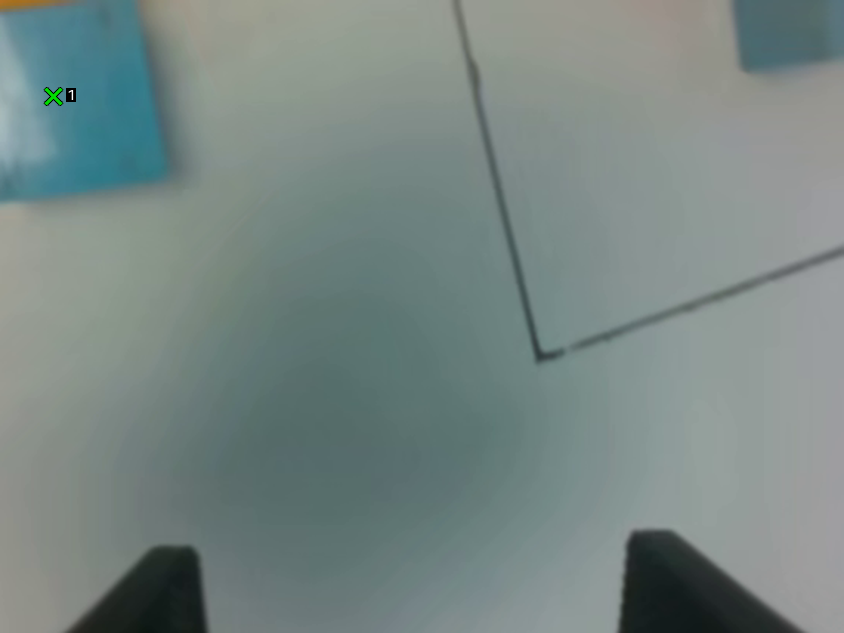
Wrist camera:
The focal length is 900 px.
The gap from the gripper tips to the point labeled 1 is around 14 centimeters.
